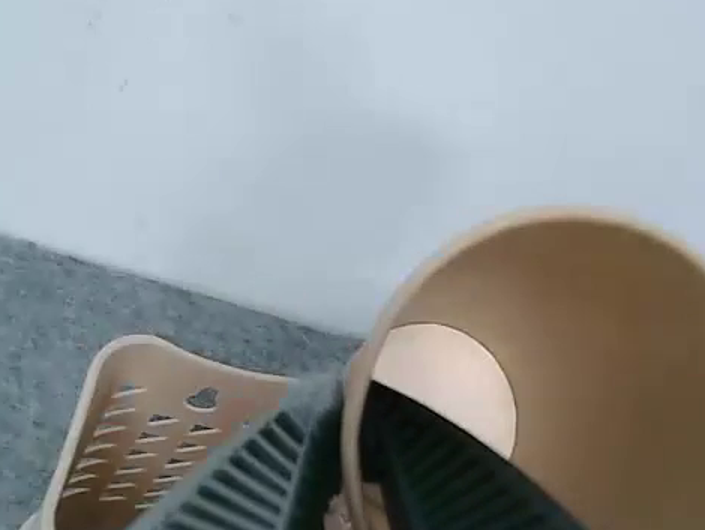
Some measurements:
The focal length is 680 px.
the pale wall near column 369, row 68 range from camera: 33.2 cm
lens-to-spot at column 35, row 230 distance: 41.4 cm
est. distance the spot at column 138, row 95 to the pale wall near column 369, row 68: 11.5 cm
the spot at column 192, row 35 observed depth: 32.0 cm
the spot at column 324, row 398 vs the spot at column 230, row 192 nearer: The spot at column 324, row 398
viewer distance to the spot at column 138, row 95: 34.5 cm
